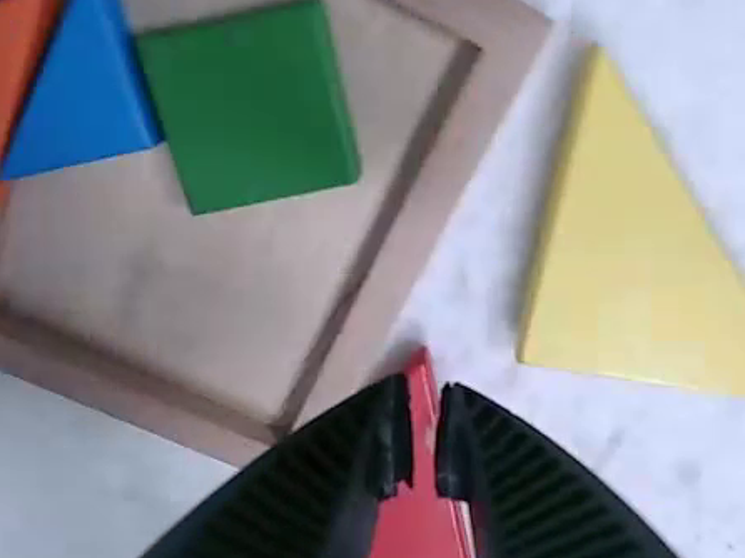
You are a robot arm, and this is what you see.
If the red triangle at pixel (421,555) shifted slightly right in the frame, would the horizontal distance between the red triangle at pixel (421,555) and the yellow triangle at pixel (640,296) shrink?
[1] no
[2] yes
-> 2
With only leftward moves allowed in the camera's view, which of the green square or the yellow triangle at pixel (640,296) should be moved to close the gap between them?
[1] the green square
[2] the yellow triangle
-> 2
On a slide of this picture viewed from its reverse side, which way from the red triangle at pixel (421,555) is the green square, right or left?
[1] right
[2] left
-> 1
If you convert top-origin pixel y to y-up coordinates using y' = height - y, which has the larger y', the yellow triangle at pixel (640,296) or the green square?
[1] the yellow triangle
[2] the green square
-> 2
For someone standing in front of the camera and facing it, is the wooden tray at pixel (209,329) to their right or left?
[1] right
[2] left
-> 1
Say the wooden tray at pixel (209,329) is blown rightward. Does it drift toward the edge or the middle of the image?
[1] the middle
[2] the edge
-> 1
